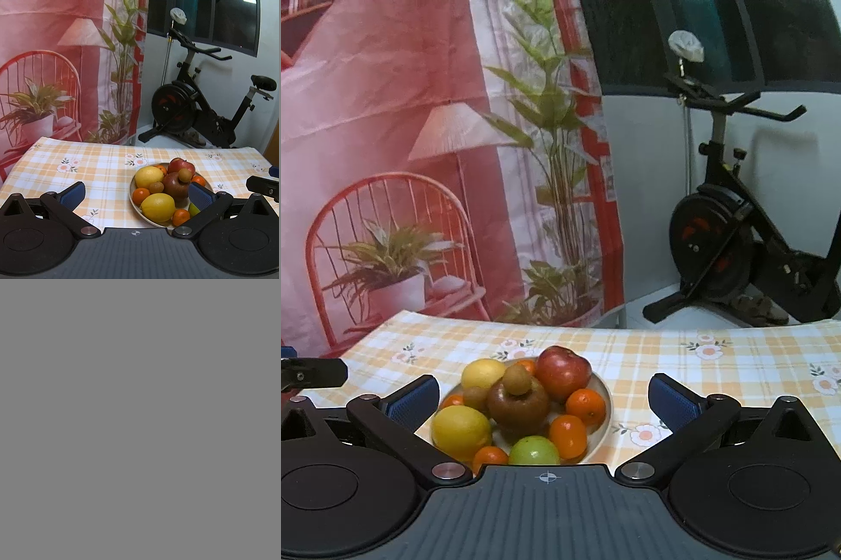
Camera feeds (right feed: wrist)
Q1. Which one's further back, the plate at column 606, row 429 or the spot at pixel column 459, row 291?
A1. the spot at pixel column 459, row 291

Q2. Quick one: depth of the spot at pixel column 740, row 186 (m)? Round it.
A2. approximately 1.02 m

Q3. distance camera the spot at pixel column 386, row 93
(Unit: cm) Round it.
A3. approximately 55 cm

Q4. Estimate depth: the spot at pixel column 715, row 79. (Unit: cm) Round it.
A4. approximately 127 cm

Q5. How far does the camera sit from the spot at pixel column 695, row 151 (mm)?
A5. approximately 1435 mm

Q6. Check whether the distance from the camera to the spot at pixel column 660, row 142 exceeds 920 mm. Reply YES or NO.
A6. YES

